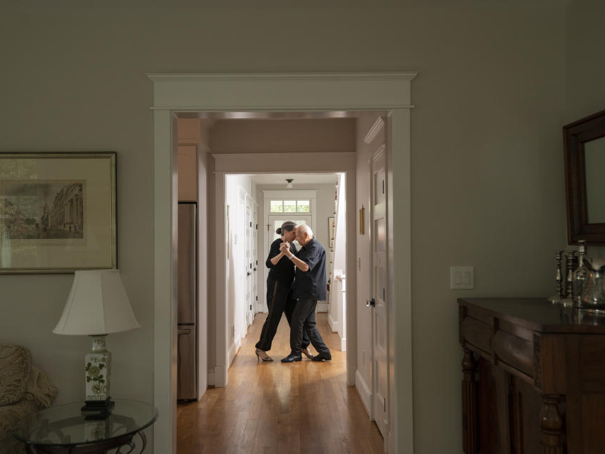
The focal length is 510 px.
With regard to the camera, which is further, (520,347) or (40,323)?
(40,323)

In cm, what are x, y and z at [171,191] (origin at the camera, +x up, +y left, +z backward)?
(19, 67, -262)

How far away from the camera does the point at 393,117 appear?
2635mm

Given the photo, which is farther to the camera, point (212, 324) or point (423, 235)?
point (212, 324)

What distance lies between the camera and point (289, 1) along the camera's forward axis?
257 centimetres

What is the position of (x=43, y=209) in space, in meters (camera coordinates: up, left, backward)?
(0.09, 1.32, -2.57)

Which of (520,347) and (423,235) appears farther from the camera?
(423,235)

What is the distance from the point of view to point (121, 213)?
103 inches

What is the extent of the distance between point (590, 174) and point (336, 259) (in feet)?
16.7

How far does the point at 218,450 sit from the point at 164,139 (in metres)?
2.01

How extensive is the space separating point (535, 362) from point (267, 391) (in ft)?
10.6

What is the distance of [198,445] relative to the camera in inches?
132

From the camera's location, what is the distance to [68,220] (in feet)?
8.44

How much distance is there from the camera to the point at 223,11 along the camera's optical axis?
8.65ft

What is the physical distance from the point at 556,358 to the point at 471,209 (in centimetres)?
109

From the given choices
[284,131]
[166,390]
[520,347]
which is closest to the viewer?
[520,347]

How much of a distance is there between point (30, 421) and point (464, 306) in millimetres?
2063

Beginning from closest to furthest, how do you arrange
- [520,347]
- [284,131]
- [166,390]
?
[520,347] → [166,390] → [284,131]

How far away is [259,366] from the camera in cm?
555

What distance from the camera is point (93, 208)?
8.47ft

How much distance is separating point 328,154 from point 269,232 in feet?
17.4

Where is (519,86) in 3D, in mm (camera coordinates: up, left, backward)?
(729, -1124, -2658)

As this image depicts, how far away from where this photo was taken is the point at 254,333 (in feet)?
25.1
